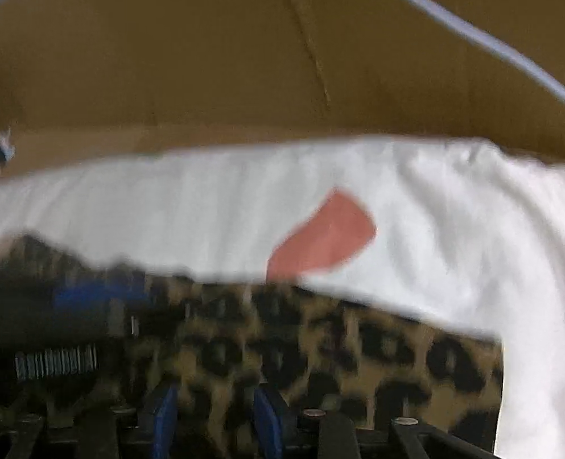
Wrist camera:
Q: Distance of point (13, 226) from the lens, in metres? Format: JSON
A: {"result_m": 0.322}
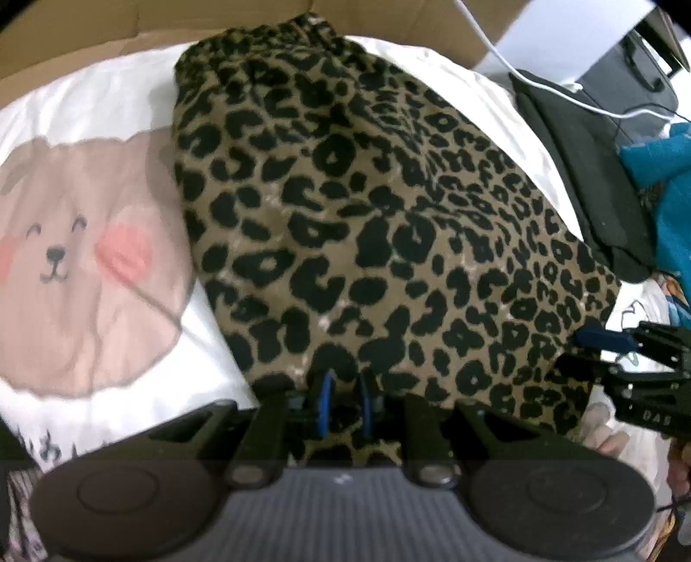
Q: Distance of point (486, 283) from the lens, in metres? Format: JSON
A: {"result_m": 0.187}
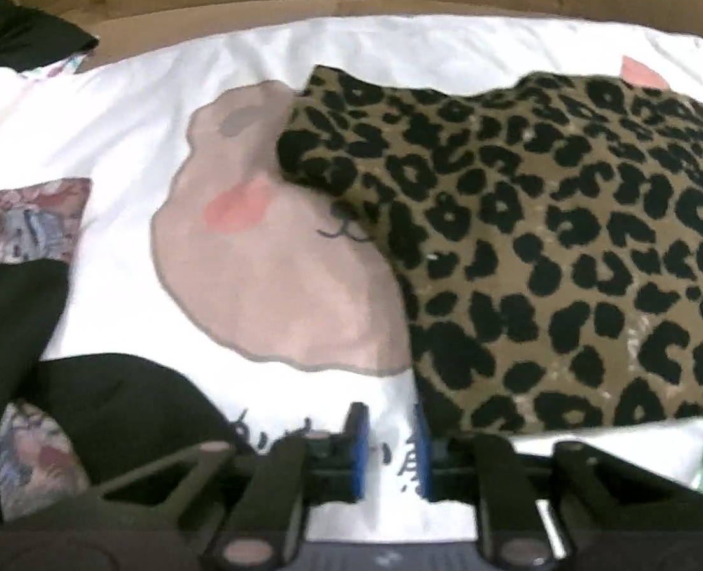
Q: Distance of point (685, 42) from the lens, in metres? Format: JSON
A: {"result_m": 0.311}
